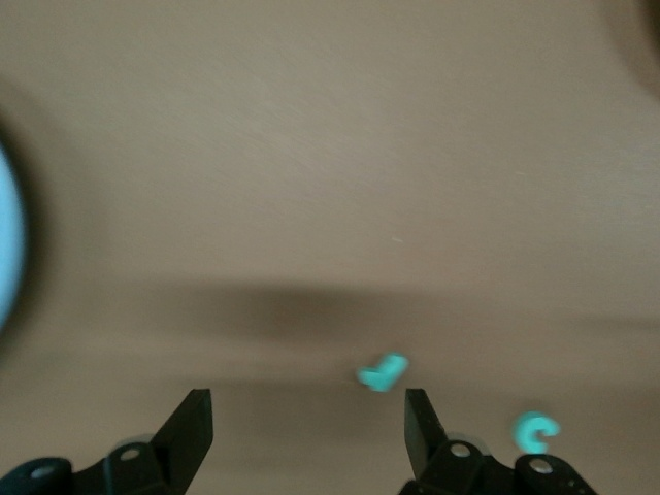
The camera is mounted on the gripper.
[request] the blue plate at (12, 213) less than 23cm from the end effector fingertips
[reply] Yes.
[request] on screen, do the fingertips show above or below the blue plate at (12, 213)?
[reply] Below.
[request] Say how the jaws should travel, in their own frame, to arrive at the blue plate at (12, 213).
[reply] Left by 14.4cm, up by 7.8cm, forward by 3.3cm.
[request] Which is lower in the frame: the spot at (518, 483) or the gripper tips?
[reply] The spot at (518, 483).
